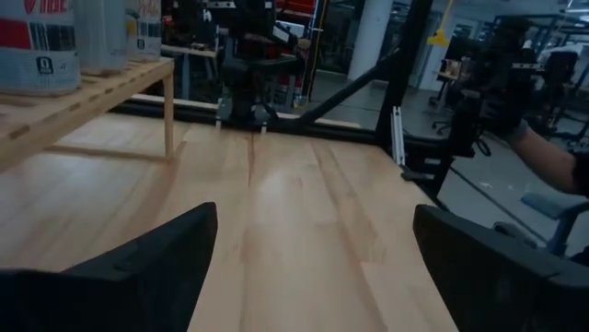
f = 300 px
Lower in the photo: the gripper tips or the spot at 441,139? The gripper tips
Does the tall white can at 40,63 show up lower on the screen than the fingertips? No
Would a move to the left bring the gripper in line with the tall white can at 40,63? Yes
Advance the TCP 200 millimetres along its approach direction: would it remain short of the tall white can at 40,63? No
